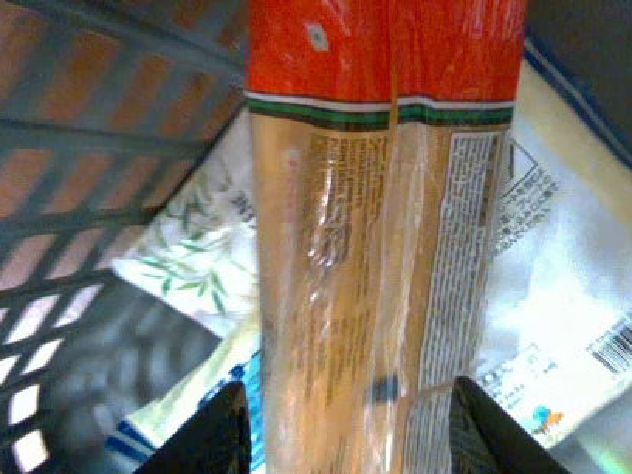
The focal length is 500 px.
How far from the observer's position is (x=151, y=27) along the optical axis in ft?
0.46

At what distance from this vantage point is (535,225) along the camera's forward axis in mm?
162

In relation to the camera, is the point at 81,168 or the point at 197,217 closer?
the point at 81,168

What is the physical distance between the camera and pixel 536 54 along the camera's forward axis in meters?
0.17

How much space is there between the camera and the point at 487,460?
6.6cm

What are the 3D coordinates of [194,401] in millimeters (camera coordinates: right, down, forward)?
(-47, 64, 201)

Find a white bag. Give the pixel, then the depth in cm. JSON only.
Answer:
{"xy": [631, 307], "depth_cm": 16.3}

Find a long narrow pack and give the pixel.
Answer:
(383, 262)

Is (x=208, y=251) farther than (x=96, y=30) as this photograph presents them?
Yes

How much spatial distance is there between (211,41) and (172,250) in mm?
85

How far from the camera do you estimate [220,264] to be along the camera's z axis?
7.91 inches

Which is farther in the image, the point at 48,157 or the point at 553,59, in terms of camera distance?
the point at 553,59

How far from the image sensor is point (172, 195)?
209 millimetres

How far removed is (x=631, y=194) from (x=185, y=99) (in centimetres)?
15.3

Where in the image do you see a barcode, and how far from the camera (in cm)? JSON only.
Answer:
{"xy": [629, 340], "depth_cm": 16.5}

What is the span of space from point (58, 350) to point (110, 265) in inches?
2.23

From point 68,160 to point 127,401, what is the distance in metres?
0.14

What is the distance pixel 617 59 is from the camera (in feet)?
0.54

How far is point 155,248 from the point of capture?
0.21m

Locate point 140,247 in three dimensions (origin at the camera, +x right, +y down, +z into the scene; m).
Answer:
(-0.072, 0.004, 0.213)
